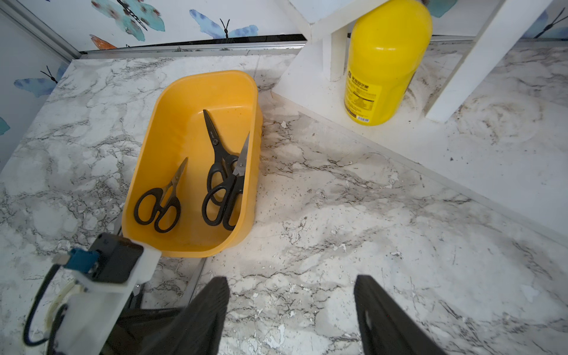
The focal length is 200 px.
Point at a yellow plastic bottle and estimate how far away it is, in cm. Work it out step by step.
Pixel: (391, 33)
Opposite edges: (350, 45), (413, 73)
Span in pixels = √((413 − 350)² + (73 − 45)²) = 69 px
True span ≈ 6.8 cm
Depth = focal length × true span ÷ span in pixels = 200 × 6.8 ÷ 69 = 19.7 cm
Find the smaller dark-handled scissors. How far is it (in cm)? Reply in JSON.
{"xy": [158, 193], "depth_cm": 27.9}
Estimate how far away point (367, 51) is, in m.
0.189
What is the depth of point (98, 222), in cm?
32.7
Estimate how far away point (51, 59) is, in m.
0.508
